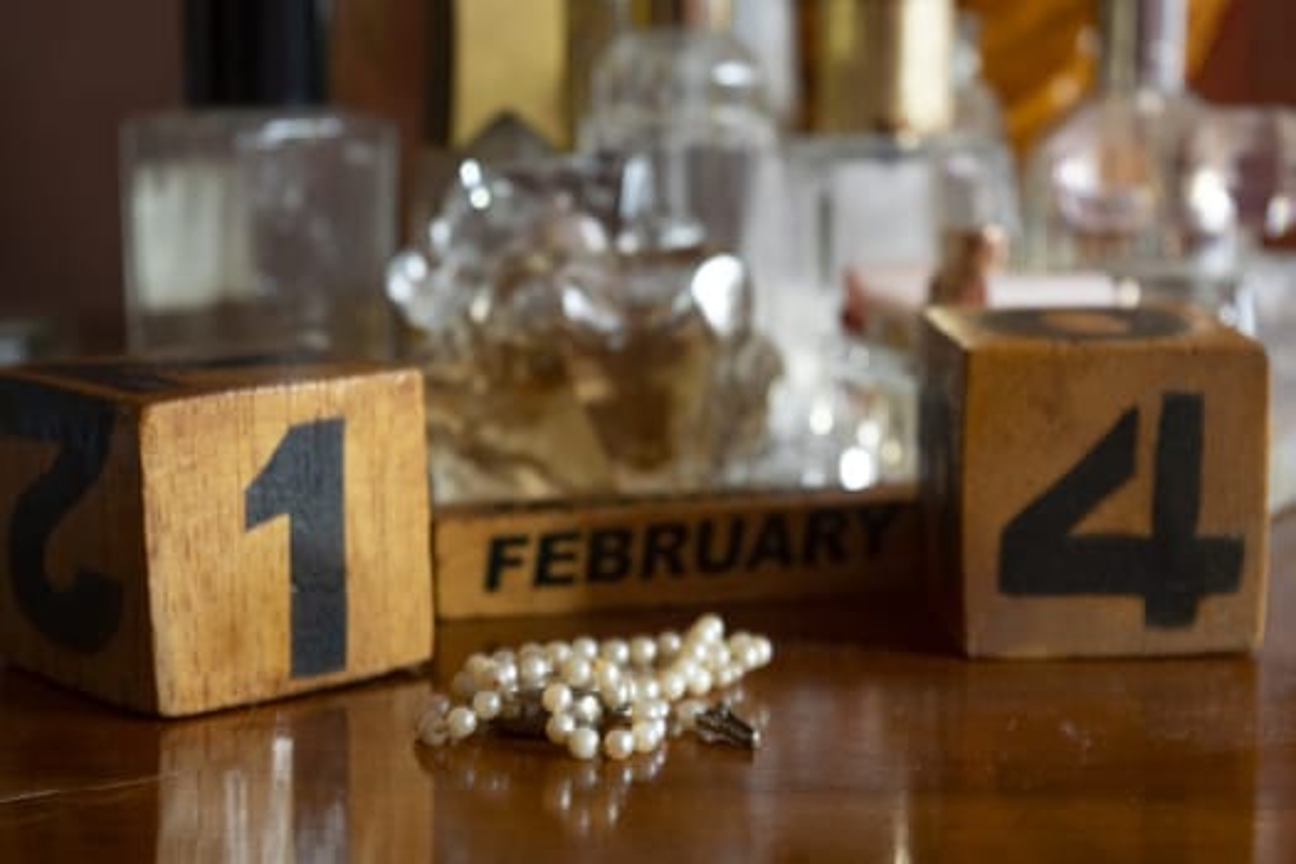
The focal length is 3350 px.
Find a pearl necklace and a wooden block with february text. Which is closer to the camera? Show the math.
Pearl necklace: at (603, 692), depth ≈ 51.3 cm
Wooden block with february text: at (675, 549), depth ≈ 58.0 cm
Comparison: 51.3 < 58.0
Closer: pearl necklace
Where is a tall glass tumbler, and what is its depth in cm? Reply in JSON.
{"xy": [257, 233], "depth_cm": 72.6}
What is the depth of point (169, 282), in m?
0.726
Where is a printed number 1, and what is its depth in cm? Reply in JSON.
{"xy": [309, 536], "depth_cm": 52.5}
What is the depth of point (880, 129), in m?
0.741
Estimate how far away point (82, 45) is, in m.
0.953
